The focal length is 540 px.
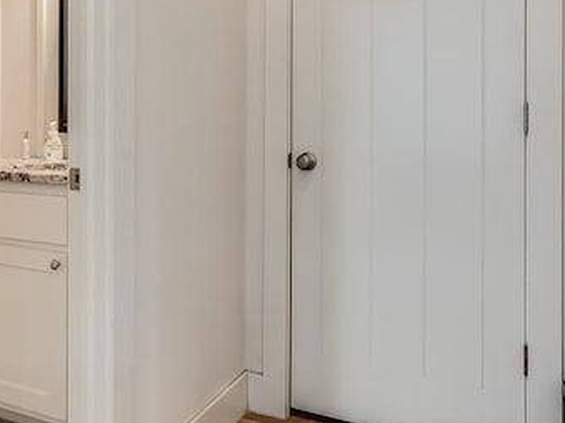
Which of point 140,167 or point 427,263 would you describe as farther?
point 427,263

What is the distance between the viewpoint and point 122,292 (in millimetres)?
1342

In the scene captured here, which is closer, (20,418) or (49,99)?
(20,418)

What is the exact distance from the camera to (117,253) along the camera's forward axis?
1.31 meters

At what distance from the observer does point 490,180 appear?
5.63 feet

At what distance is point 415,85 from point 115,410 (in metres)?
1.30

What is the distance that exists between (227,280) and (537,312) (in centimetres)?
97

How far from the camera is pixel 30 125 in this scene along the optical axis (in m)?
2.37

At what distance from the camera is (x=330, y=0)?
1.82m

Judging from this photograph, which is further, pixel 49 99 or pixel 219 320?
pixel 49 99

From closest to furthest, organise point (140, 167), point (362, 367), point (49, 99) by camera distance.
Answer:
1. point (140, 167)
2. point (362, 367)
3. point (49, 99)

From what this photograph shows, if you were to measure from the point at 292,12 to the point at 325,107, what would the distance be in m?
0.37

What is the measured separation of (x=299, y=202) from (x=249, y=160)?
24 centimetres

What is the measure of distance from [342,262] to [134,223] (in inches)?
32.7

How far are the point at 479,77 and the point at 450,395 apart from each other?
102 cm

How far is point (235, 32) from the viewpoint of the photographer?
1851 mm

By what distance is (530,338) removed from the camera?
1.73 meters

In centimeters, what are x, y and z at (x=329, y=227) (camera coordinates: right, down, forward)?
(16, 5, 194)

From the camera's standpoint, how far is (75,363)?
1.32 meters

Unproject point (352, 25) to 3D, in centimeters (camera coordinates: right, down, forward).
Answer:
(24, -65, 181)

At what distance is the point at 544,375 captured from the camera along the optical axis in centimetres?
172

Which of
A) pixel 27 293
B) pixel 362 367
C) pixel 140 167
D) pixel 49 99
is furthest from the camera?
pixel 49 99

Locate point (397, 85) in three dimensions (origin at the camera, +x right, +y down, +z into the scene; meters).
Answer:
(0.38, -0.43, 1.78)
